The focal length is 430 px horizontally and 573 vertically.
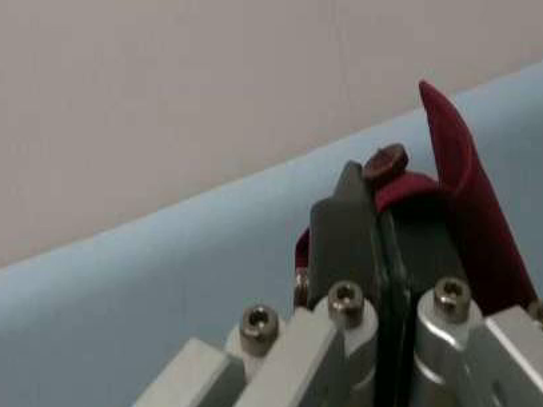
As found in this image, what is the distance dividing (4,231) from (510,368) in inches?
29.39

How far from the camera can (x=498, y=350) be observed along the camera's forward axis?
0.076 metres

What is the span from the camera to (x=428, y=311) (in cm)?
9.4

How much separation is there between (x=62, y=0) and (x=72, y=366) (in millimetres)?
372

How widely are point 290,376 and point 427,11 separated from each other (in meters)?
0.671

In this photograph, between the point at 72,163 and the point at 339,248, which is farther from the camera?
the point at 72,163

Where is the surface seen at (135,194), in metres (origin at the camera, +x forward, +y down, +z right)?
(0.683, -0.011, -0.203)

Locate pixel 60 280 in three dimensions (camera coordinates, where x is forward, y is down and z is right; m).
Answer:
(0.592, 0.074, -0.269)

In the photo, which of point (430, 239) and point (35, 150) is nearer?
point (430, 239)

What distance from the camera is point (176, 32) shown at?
0.644m

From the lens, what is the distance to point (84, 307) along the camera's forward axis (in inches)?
23.03

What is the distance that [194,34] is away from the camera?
645mm

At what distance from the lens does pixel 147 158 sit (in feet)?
2.214

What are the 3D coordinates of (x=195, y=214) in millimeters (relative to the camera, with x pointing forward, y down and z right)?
(597, 11, -100)

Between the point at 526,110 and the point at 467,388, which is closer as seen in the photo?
the point at 467,388

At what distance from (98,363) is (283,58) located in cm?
40.7

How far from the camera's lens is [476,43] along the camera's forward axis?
25.97 inches

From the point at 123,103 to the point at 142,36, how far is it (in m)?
0.078

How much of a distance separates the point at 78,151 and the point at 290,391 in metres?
0.664

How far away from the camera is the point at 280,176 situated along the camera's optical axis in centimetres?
59.4

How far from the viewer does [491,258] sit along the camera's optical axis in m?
0.129
